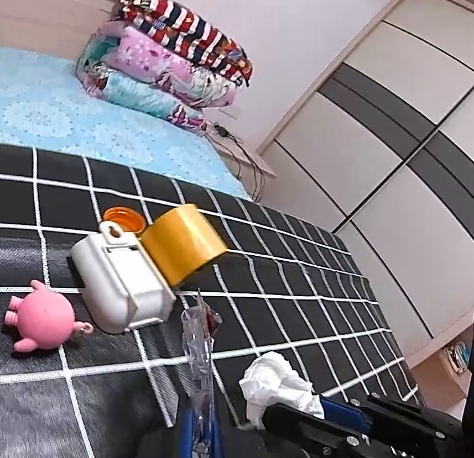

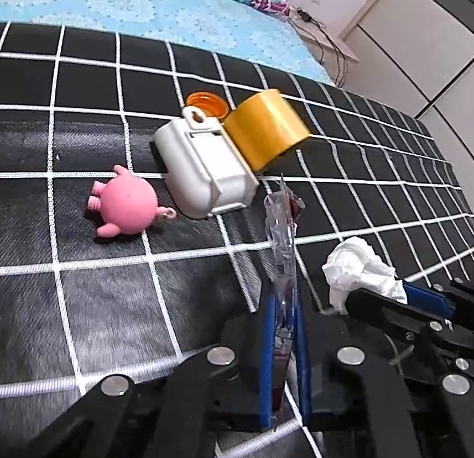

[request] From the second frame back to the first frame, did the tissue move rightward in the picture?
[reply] no
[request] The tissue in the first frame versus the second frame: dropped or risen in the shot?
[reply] dropped
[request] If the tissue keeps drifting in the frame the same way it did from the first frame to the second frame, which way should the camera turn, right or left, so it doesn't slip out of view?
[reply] right
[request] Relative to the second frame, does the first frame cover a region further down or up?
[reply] up
